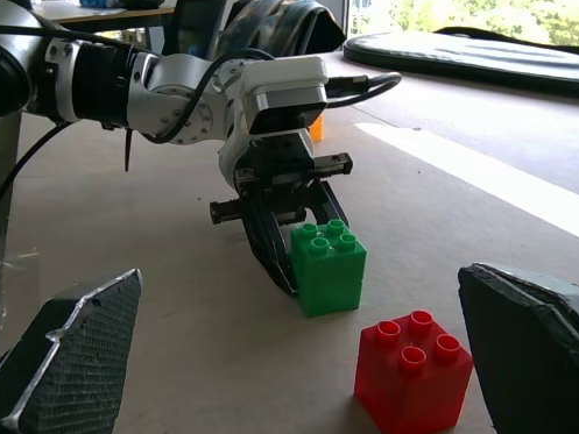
distance camera the spot at pixel (324, 157)
Give it in mm. Just the number.
298
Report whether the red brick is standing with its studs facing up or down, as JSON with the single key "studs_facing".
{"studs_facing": "up"}
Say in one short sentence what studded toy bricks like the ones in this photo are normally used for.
They are normally used for snapping together to build toy structures.
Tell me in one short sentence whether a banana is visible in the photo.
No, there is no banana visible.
